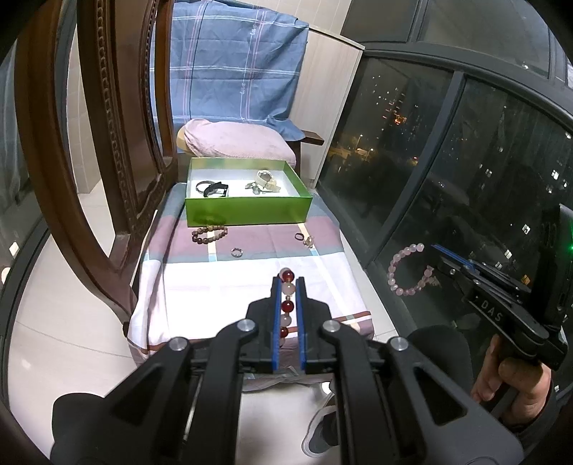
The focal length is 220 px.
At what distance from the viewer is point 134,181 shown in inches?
10.67

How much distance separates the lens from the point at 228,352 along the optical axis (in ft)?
0.200

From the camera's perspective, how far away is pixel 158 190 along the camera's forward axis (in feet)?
1.208

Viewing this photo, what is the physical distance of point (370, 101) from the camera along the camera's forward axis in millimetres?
1068

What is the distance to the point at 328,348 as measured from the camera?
0.068 metres

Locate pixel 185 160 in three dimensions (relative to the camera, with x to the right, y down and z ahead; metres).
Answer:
(-0.310, -0.205, 0.607)

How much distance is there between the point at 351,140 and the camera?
4.147 feet

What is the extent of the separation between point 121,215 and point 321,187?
145.6cm

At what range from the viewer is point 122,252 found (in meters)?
0.231

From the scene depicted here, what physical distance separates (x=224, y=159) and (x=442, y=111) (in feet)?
2.719

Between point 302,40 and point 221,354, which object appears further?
point 302,40

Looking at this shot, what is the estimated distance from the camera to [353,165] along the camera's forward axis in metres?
1.250

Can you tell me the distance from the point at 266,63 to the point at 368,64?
2.071ft

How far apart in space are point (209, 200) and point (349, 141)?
1140 mm

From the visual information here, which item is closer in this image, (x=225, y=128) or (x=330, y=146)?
(x=225, y=128)

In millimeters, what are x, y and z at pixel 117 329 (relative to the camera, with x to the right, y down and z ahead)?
(-598, 361, 541)

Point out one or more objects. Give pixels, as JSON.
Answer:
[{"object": "dark sleeve", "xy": [541, 419]}]

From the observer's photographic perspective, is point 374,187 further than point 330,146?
No
